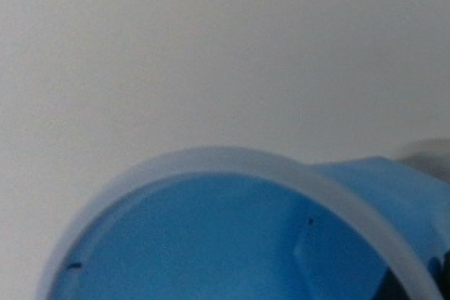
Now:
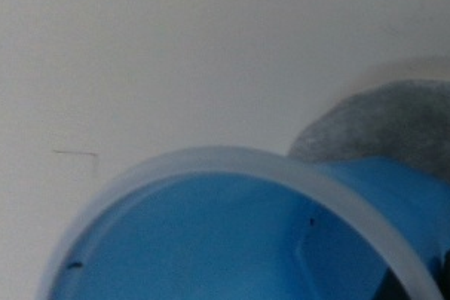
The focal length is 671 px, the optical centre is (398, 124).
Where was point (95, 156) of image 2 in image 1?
hidden
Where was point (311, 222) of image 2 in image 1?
moved
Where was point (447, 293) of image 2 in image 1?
on the gripper
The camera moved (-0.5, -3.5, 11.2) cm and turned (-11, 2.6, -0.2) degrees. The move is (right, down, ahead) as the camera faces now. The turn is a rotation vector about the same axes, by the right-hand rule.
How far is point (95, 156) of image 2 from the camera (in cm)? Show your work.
Match in image 1: hidden, so can't triangulate
Depth by eye: about 20.8 cm
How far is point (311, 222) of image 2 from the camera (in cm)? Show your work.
Match in image 1: it moved, so can't triangulate
Depth by eye: about 18.8 cm
